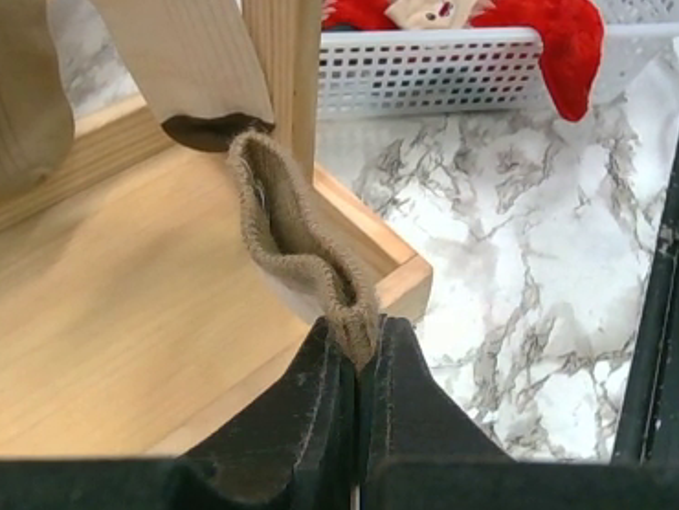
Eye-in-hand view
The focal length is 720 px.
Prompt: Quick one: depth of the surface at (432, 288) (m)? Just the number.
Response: 0.476

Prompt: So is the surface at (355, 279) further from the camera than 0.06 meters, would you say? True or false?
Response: true

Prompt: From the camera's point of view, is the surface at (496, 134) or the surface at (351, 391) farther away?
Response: surface at (496, 134)

